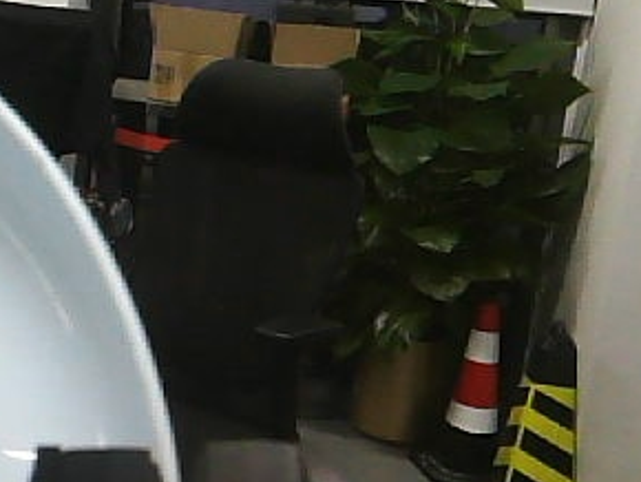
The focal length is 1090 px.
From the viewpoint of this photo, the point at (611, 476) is 2.66 meters away.
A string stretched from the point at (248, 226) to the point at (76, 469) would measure 1.81 meters.
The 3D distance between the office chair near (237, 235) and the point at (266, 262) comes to 0.08 meters.
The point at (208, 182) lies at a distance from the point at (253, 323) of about 0.29 meters.
